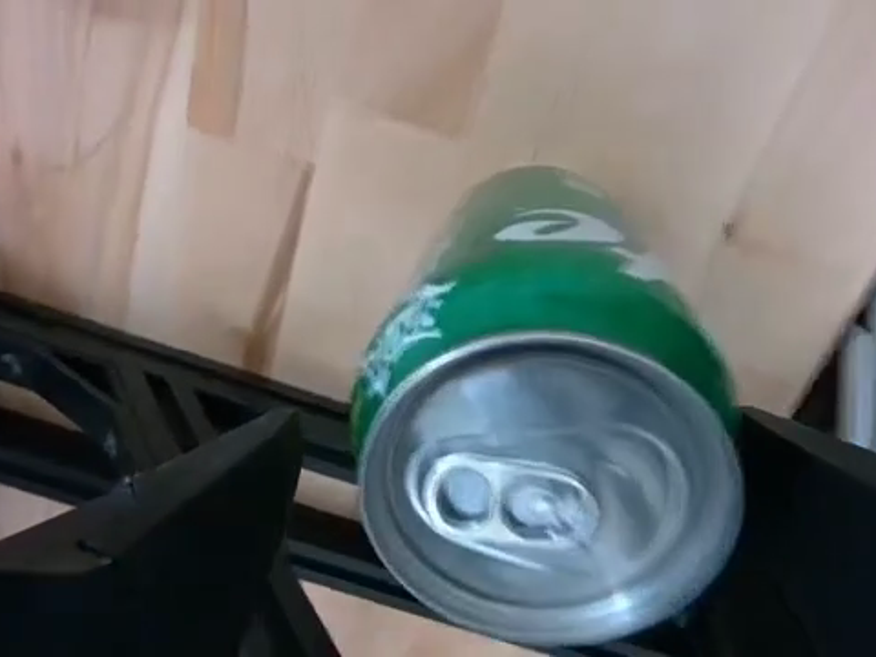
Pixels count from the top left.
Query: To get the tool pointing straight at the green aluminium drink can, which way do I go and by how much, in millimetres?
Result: 1 millimeter right; 24 millimeters up
